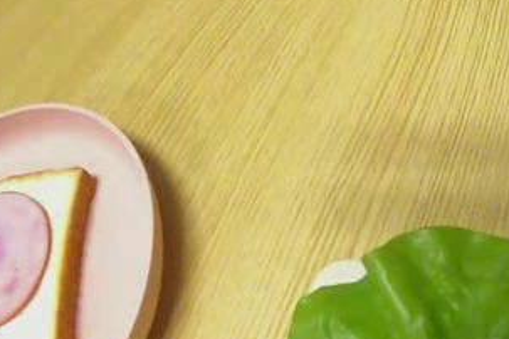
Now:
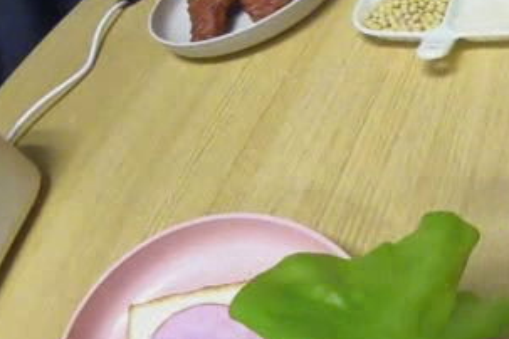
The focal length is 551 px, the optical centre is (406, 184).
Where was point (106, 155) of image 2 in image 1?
out of view
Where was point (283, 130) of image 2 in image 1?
[124, 38]
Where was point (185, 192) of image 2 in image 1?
[23, 94]
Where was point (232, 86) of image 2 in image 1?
out of view
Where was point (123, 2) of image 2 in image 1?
out of view
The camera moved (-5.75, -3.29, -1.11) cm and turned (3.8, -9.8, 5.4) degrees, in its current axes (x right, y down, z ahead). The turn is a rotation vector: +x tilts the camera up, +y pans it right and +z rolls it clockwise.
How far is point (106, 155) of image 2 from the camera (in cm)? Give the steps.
Match in image 1: out of view, so can't triangulate
Estimated depth ~ 42.1 cm
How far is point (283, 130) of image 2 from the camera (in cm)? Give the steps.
Match in image 1: (124, 38)
Lens distortion: too large to triangulate
Estimated depth ~ 38.4 cm
